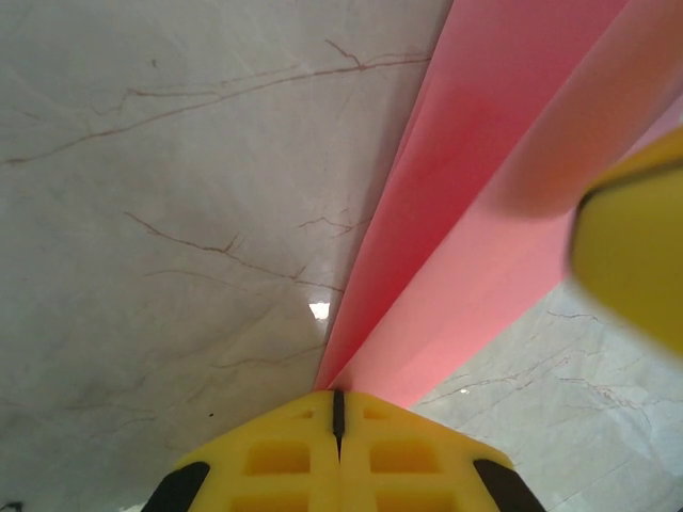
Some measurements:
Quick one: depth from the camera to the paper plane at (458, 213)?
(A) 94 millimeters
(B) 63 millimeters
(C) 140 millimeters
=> A
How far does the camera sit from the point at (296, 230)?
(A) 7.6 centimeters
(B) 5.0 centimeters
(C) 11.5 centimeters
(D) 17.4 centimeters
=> A
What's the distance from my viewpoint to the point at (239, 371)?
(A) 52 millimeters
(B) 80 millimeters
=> B
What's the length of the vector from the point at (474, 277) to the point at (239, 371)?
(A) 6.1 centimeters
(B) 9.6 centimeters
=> A
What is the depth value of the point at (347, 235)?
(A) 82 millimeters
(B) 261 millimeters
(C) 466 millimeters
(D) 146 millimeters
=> A
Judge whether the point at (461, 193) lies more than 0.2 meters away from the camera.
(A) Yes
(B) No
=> B
